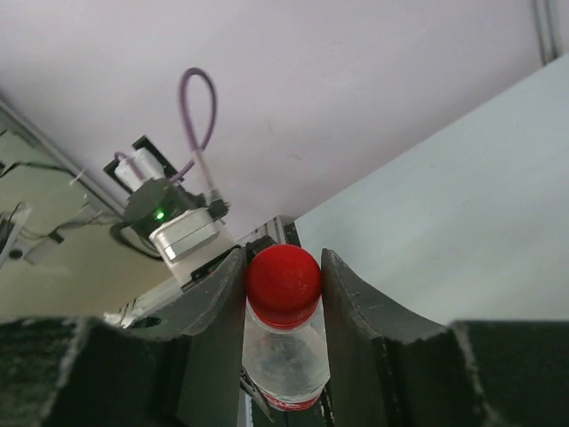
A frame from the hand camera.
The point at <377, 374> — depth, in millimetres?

55 mm

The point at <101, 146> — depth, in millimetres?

766 mm

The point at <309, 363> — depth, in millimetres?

203 mm

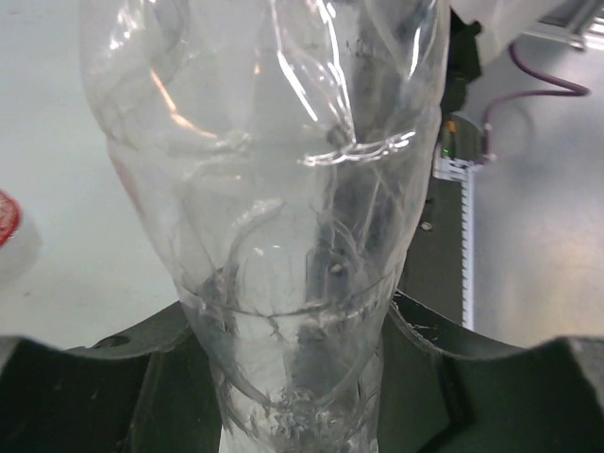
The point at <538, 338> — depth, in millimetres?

350 mm

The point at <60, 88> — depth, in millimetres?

442 mm

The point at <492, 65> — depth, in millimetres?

530 mm

